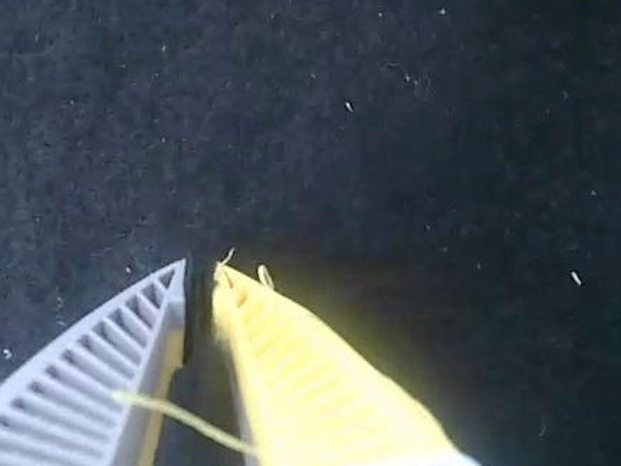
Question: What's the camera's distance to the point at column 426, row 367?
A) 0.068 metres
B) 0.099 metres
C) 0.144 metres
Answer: C

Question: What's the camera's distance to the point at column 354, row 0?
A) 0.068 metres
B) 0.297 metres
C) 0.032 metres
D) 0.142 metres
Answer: D

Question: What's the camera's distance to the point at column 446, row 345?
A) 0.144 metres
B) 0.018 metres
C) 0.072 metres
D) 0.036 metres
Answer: A

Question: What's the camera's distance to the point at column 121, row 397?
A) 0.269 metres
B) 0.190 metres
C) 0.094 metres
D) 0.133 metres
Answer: C

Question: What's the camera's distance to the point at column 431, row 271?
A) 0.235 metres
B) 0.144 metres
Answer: B

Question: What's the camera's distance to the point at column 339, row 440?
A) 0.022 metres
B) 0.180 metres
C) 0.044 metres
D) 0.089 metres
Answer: D

